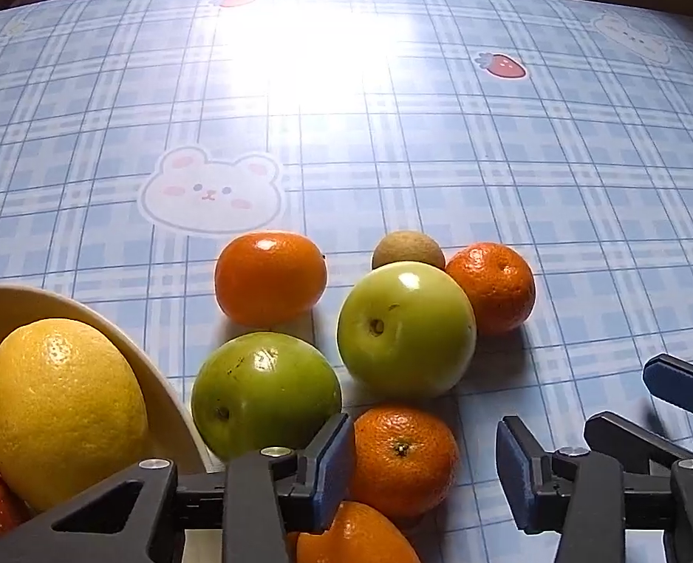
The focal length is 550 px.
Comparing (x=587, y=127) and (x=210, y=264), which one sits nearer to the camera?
(x=210, y=264)

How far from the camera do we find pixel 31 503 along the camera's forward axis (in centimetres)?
13.0

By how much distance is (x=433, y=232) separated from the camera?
0.23m

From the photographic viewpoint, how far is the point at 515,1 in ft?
1.13

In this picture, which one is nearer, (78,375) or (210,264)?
(78,375)

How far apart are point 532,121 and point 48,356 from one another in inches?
9.73

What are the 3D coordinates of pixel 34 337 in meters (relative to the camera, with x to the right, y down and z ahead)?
(-0.091, 0.015, 0.141)

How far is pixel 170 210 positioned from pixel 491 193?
142 millimetres

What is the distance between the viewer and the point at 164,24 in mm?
300

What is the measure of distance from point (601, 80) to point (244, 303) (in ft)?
0.84

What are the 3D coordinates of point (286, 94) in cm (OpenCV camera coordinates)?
(-3.2, -9.4, 26.9)

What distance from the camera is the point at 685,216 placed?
247 mm

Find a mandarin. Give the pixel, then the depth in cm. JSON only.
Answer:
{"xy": [403, 461], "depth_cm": 15.4}

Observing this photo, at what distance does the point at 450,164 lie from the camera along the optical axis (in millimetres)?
251

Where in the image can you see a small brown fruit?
(407,249)

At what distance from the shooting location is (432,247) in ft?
0.66

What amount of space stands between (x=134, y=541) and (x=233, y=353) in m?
0.09

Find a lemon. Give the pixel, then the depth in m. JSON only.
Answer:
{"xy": [63, 413], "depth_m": 0.131}

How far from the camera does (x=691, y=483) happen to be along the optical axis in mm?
75

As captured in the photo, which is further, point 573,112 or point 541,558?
point 573,112
